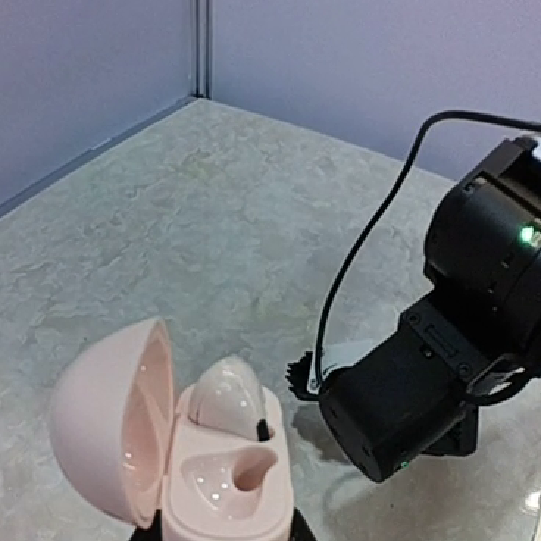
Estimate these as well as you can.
Question: For my lab report, what is the width of the pale earbud? Measure in cm.
Answer: Roughly 1.3 cm.

Question: I'd like the distance from the camera to the pale earbud. Measure in cm.
Answer: Roughly 8.8 cm.

Question: Say the depth of the pink charging case. Measure in cm.
Answer: Roughly 6.8 cm.

